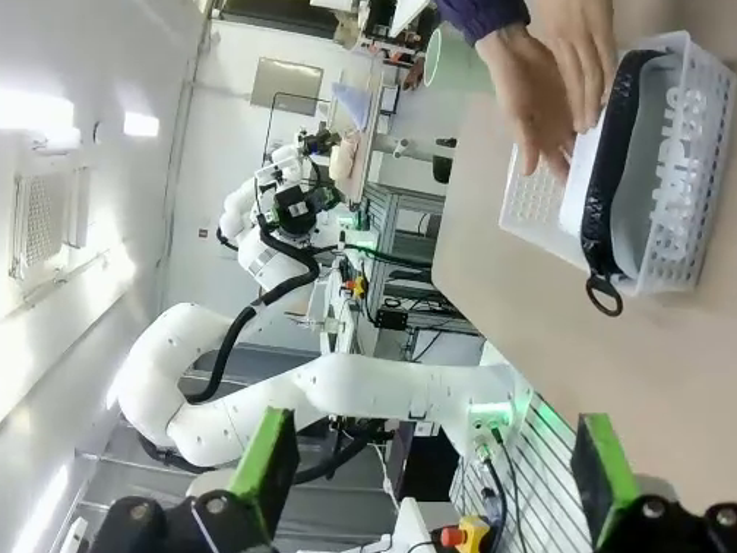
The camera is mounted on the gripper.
* **the spot at <259, 6> camera range:** 4.82 m
* **the spot at <3, 166> vs the spot at <619, 198> farther:** the spot at <3, 166>
* **Euclidean the spot at <619, 198>–the spot at <490, 388>:** 0.58 m
* **true distance the spot at <44, 53> to the spot at <259, 6>:** 2.72 m
* **the spot at <215, 142>–the spot at <84, 65> distance:** 2.11 m
